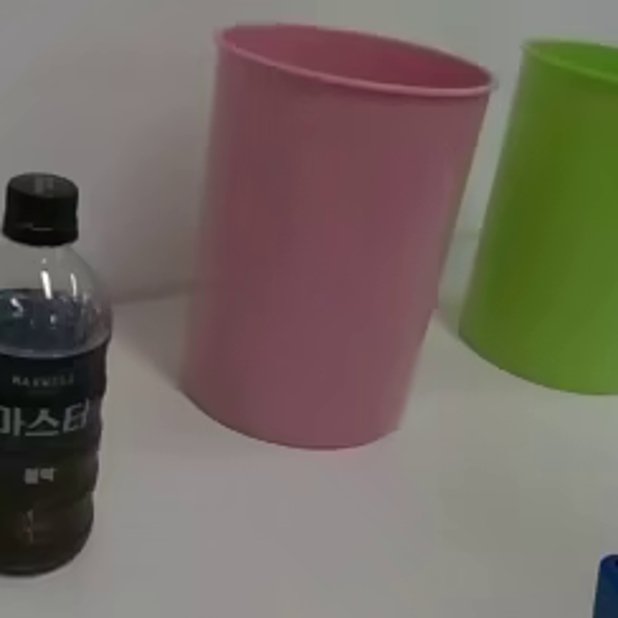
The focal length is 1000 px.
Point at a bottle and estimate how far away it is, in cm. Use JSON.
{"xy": [34, 386], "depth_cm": 41.6}
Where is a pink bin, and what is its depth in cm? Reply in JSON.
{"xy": [322, 236], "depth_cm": 54.3}
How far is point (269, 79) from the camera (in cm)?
52.1
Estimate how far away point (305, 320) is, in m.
0.57
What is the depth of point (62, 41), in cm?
62.8
